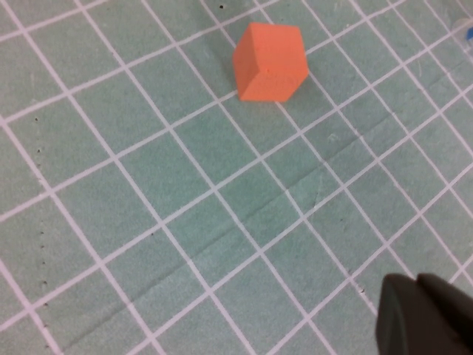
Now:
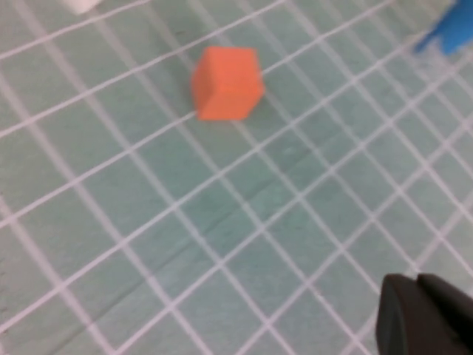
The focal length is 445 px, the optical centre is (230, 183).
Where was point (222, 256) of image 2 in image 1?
[262, 244]
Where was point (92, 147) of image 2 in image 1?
[131, 123]
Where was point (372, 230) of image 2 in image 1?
[419, 227]
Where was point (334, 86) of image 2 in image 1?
[382, 71]
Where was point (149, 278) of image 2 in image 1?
[188, 261]
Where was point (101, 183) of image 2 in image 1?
[140, 161]
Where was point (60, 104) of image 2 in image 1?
[100, 77]
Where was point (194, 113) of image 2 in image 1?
[235, 93]
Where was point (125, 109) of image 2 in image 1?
[166, 85]
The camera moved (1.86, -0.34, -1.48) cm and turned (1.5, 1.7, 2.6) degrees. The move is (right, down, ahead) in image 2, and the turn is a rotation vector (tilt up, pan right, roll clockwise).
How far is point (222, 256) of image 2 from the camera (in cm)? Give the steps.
Same point in image 1: (262, 244)
Lens distortion: small
Without the rotation = (262, 244) rotated by (-1.5, -1.7, -2.6) degrees = (252, 255)
Disparity in x = 252 − 222 = 30 px
Pixels from centre = 252 − 230 = 22 px
Depth = (focal length × move right − pixels from centre × move ahead) / disparity = (445 × 1.86 − 22 × (-1.48)) / 30 = (827.7 − (-32.56)) / 30 = 860.26 / 30 = 28.7 cm
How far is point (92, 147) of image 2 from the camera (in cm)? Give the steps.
Same point in image 1: (131, 123)
Lens distortion: small
Without the rotation = (131, 123) rotated by (-1.5, -1.7, -2.6) degrees = (115, 139)
Disparity in x = 115 − 92 = 23 px
Pixels from centre = 115 − 230 = -115 px
Depth = (focal length × move right − pixels from centre × move ahead) / disparity = (445 × 1.86 − (-115) × (-1.48)) / 23 = (827.7 − 170.2) / 23 = 657.5 / 23 = 28.6 cm
